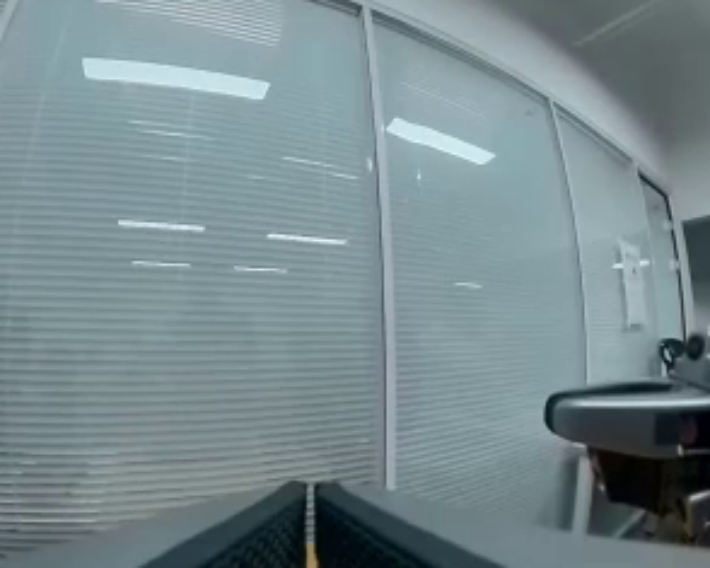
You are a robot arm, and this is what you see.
[request] Where along the depth axis is pixel (496, 375), counting from the camera, in mm?
[reply] About 1205 mm.
[request] Where along the depth axis is pixel (242, 276), counting from the camera, in mm?
[reply] About 833 mm.
[request] Where along the depth axis is pixel (501, 286), counting from the camera, in mm?
[reply] About 1276 mm.
